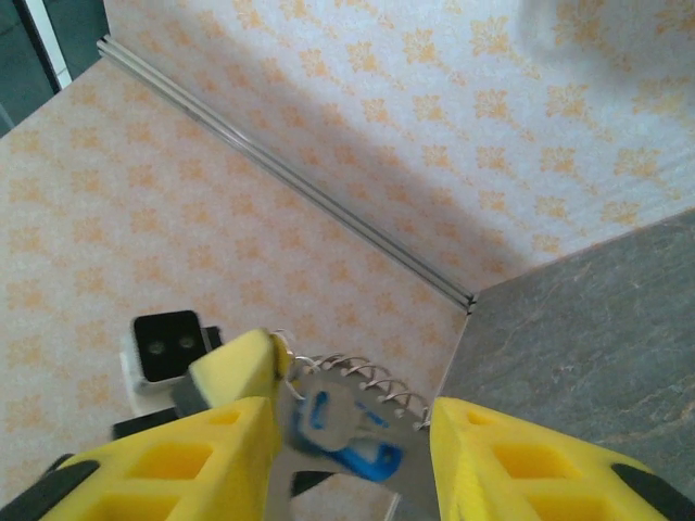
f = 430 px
Need depth of the surface at <166, 30> from the camera. Reply in plain English.
Looks like 76.5 cm.
How far is the surface at <583, 503> from me, looking through this camera? Reply in plain English.
5.8 cm or so.
Estimate how far from the lens the surface at <504, 278> is. Reply in plain English.
87.6 cm or so.
What's the depth of the surface at <344, 268> in this frame? Reply in plain English.
Somewhere near 92.0 cm.
checking depth order, the surface at <349, 121> or the surface at <191, 115> nearer the camera? Reply in plain English.
I'd say the surface at <349, 121>.
Tell me the distance from the viewpoint to the surface at <376, 332>. Reply in plain English.
90.4 cm, roughly.
I want to know how far the surface at <376, 332> is from the surface at <344, 268>. Reply in plain English.
~15.2 cm
